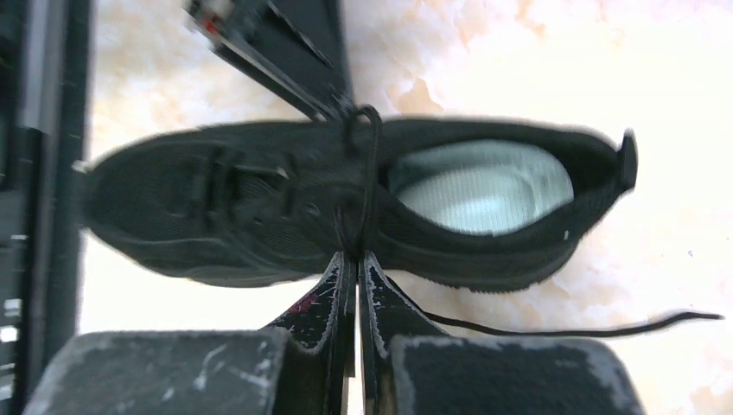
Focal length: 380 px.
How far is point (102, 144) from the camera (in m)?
0.271
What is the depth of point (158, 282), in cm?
24.6
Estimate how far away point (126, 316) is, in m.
0.241
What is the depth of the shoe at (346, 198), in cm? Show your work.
Real size ≈ 24.3 cm
Edge pixels: (85, 193), (612, 204)
Size in the image = √((612 − 85)² + (204 − 193)²) = 527 px
Depth = focal length × real size / size in the image = 380 × 24.3 / 527 = 17.5 cm
